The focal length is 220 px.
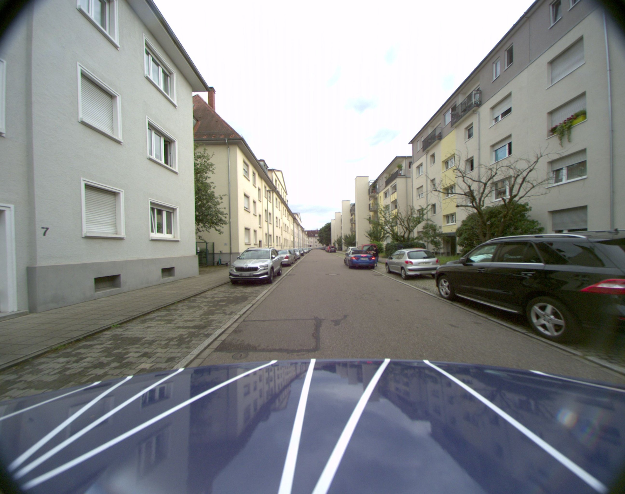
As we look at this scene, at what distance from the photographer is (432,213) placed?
24.6 m

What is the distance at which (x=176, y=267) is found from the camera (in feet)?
32.2

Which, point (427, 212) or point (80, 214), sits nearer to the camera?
point (80, 214)

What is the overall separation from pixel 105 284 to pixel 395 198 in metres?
36.5

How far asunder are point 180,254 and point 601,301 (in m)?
12.5

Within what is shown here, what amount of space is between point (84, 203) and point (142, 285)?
10.2 ft

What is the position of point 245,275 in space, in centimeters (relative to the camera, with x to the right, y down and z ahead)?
(-278, 105, 894)

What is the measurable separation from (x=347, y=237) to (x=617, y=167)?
52560 millimetres

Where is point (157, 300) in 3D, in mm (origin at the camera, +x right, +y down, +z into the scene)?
(-4903, 1599, 6894)

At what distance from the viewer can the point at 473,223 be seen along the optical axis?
13.8 meters

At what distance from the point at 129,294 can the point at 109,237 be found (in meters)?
1.95

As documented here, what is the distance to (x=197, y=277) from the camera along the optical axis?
37.7ft

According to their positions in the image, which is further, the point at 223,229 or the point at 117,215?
the point at 223,229

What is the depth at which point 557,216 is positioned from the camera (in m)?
12.0

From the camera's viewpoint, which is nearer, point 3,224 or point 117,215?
point 3,224

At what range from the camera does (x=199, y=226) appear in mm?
15179

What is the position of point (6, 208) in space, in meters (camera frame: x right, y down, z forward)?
(-6.43, -0.87, 4.59)

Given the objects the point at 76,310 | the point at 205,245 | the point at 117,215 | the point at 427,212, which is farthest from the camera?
the point at 427,212

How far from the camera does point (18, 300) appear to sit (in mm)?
4750

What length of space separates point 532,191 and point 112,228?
60.5ft

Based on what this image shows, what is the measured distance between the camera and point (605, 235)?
9.85 m

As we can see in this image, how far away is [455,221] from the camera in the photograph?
821 inches

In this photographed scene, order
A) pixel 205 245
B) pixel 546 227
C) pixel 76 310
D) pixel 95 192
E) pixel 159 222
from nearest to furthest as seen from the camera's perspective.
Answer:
pixel 76 310 < pixel 95 192 < pixel 159 222 < pixel 546 227 < pixel 205 245
